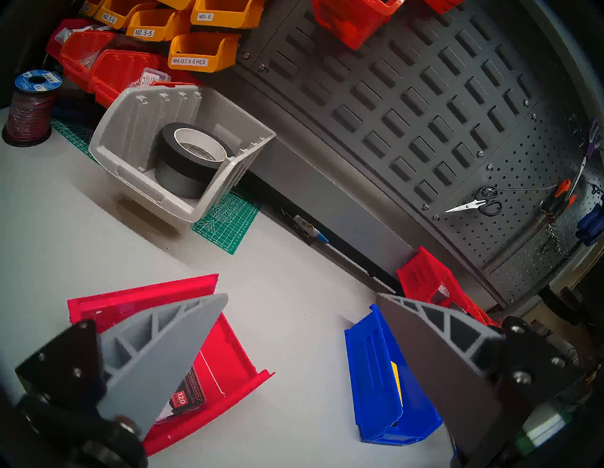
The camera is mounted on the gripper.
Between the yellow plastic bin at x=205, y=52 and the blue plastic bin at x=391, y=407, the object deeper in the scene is the yellow plastic bin.
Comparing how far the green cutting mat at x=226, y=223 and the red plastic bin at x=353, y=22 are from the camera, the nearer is the red plastic bin.
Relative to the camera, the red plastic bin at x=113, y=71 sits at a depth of 10.5in.
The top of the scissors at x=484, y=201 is 14.1in above the table.
